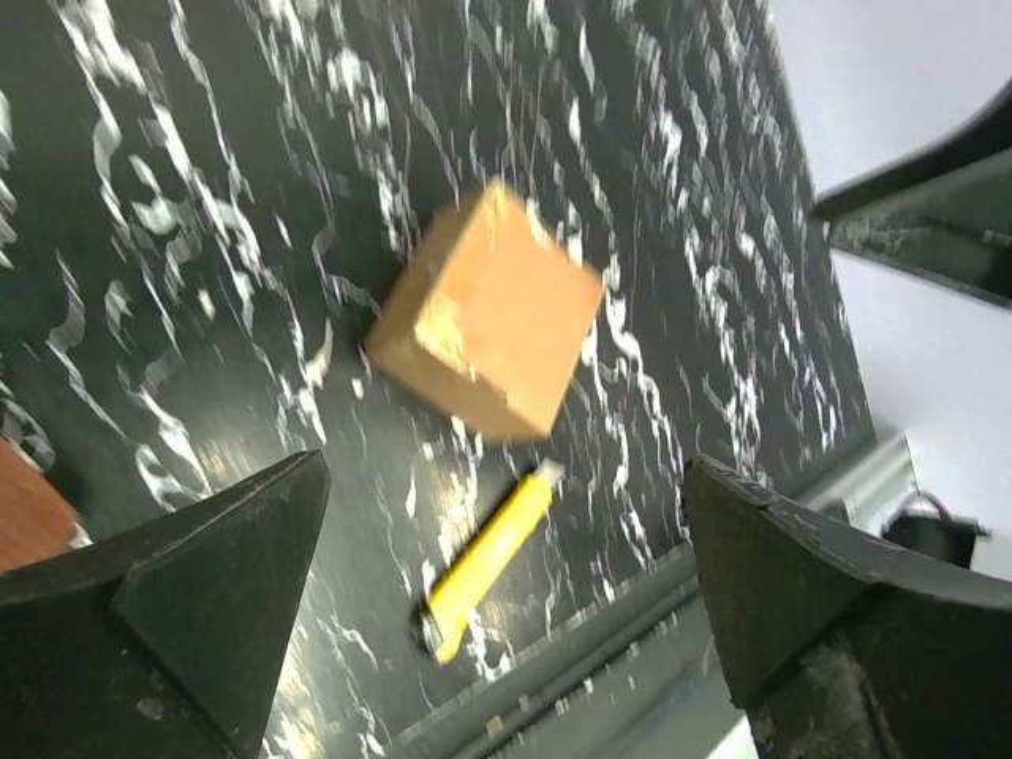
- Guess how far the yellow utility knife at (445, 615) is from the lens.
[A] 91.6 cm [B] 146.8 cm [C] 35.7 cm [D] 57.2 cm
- C
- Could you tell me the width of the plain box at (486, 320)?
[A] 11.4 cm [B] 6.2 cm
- A
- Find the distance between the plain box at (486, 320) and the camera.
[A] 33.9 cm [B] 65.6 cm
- A
